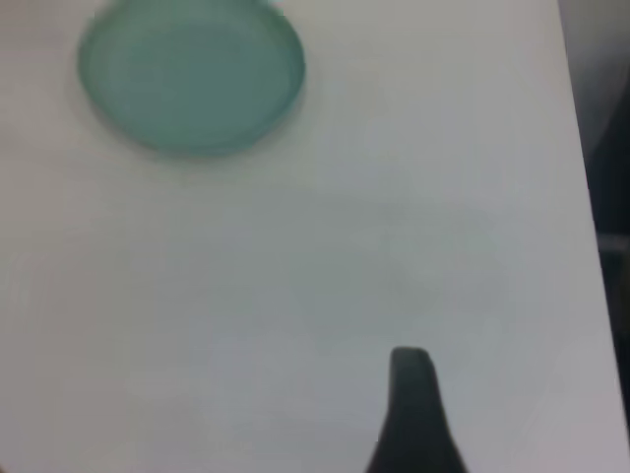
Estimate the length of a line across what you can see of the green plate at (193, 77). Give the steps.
Actual size: about 19.9 cm
Edge pixels: (80, 78), (303, 78)
Size in pixels = 303 - 80 = 223 px
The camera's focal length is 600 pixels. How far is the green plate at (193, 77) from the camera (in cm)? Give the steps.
Depth = focal length * actual size / size in pixels = 600 * 19.9 / 223 = 53.5 cm
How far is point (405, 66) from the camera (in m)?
0.596
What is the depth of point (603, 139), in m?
0.879
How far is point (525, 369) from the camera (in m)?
0.459
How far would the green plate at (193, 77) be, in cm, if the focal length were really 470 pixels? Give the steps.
Depth = focal length * actual size / size in pixels = 470 * 19.9 / 223 = 41.9 cm
